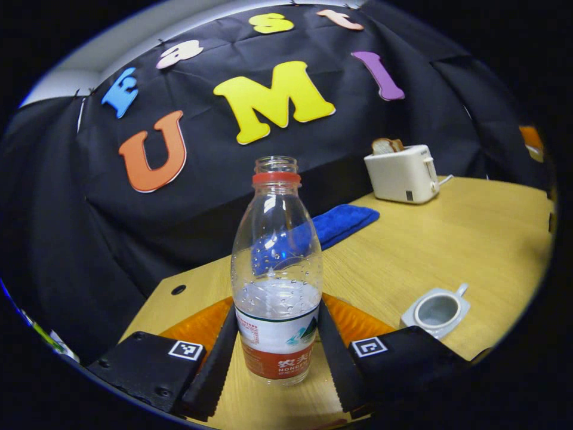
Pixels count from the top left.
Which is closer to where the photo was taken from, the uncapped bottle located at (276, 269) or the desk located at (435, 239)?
The uncapped bottle
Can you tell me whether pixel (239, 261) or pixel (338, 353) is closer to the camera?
Pixel (338, 353)
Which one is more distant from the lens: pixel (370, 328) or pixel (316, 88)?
Pixel (316, 88)
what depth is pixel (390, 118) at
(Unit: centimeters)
Approximately 50.9 centimetres
